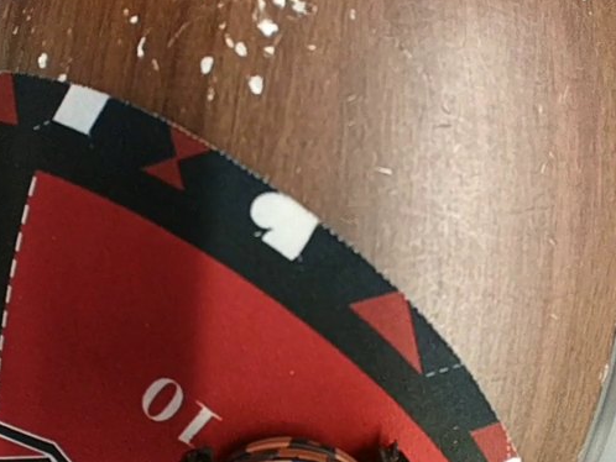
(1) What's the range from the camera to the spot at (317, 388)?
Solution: Along the camera's viewing axis, the spot at (317, 388) is 92 millimeters out.
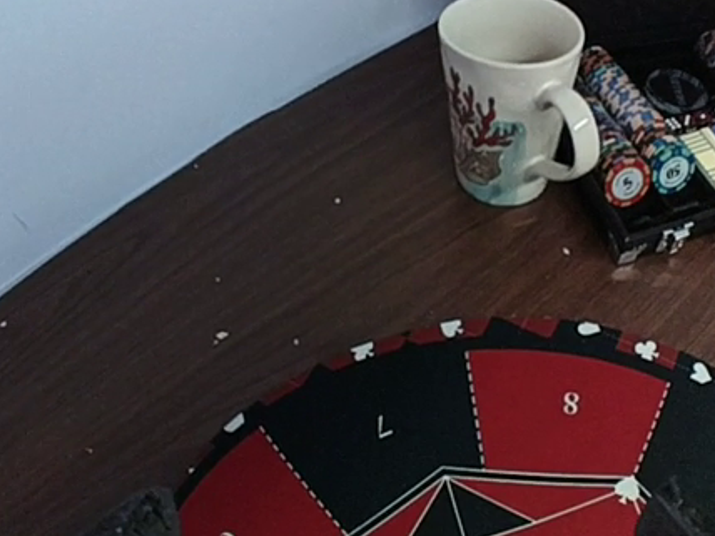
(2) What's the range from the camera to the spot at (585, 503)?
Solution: Along the camera's viewing axis, the spot at (585, 503) is 286 millimeters out.
